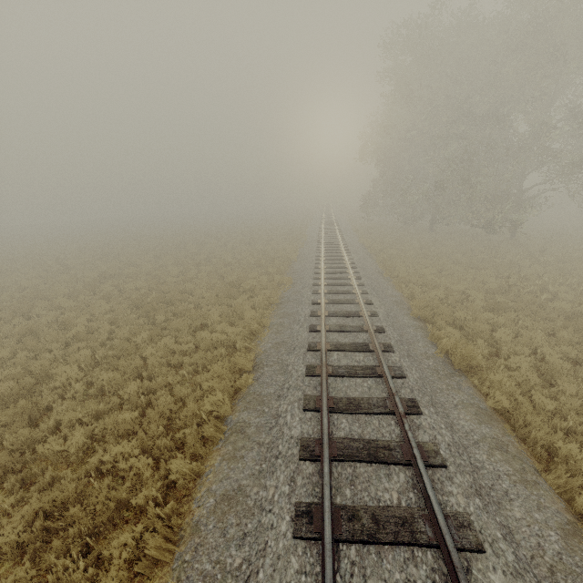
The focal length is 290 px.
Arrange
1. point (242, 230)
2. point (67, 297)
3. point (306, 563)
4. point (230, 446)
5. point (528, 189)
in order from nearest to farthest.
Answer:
point (306, 563), point (230, 446), point (67, 297), point (528, 189), point (242, 230)

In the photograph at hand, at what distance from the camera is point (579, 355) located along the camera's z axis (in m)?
8.48

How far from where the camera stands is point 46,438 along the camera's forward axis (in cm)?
669

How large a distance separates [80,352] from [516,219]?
1071 inches

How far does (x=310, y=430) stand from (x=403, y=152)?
28.8 metres

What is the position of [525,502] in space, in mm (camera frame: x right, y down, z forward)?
(3610, 3258, 4504)

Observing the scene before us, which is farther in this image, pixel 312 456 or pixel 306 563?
pixel 312 456

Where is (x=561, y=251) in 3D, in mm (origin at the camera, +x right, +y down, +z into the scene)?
(17199, -2523, 18562)

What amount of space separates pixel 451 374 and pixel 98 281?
61.5ft

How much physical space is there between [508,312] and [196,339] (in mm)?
11674

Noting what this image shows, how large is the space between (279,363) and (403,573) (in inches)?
205

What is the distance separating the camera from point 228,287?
15930mm

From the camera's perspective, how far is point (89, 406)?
714 centimetres

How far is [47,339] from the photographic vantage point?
10641 mm

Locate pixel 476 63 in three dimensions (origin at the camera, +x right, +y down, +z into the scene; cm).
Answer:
(1467, -1805, 2306)

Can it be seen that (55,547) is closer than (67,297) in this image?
Yes

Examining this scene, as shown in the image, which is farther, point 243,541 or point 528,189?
point 528,189

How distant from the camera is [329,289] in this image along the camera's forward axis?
1380 cm

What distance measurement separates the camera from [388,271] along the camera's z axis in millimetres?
17766

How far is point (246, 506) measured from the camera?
181 inches

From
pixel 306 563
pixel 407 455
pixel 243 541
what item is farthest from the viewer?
pixel 407 455
